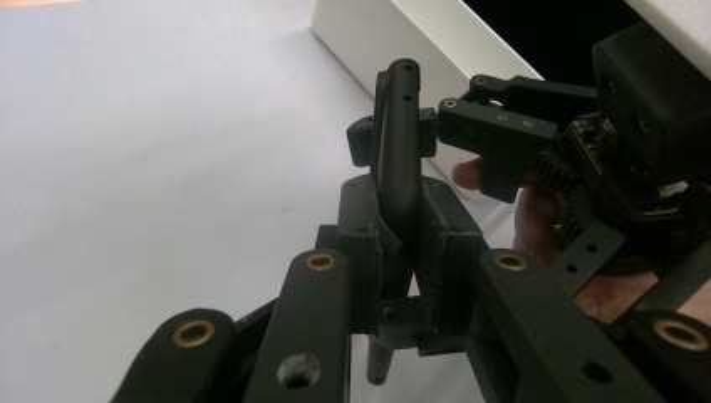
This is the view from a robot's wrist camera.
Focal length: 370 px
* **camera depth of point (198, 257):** 23.9 centimeters
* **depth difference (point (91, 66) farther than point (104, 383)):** 9.0 centimeters
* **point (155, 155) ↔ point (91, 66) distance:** 9.4 centimeters
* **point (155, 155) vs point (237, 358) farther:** Point (155, 155)
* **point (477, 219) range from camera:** 35.2 centimeters
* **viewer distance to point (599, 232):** 11.7 centimeters
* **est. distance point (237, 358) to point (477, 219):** 32.3 centimeters
